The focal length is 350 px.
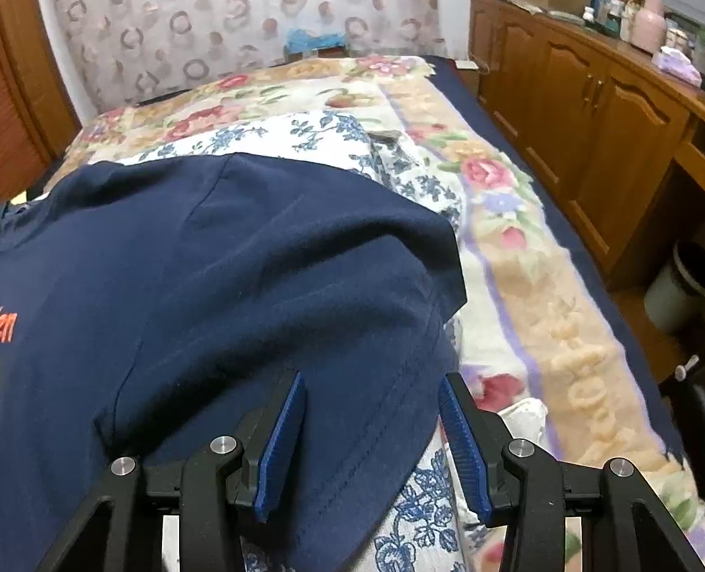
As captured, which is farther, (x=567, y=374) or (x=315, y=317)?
(x=567, y=374)

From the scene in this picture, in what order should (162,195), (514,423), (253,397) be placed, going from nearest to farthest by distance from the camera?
(253,397)
(162,195)
(514,423)

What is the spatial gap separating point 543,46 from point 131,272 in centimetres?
153.2

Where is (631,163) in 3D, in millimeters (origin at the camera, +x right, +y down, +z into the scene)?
(823, -370, 753)

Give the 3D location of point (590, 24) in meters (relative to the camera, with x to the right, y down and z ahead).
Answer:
(0.918, -1.046, 0.843)

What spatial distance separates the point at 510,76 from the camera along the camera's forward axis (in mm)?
1345

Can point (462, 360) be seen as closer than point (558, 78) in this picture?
Yes

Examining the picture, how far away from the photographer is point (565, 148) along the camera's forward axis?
1092 mm

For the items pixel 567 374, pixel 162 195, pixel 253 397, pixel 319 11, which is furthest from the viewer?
pixel 319 11

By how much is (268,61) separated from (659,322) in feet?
7.33

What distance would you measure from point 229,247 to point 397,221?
0.08 m

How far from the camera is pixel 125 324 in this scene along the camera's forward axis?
0.15 meters

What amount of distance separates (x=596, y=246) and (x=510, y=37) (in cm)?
105.5

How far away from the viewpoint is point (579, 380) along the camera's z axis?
0.36m

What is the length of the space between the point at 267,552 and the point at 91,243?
0.712 feet

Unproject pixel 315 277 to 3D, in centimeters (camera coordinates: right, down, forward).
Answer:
(-1.6, -0.4, 14.9)

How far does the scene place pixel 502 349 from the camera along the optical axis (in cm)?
40.4

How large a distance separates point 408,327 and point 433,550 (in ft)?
0.28

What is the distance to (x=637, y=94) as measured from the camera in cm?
63.2

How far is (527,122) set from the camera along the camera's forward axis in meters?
1.33

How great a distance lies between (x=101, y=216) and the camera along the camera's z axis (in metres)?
0.21

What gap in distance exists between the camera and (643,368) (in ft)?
1.20
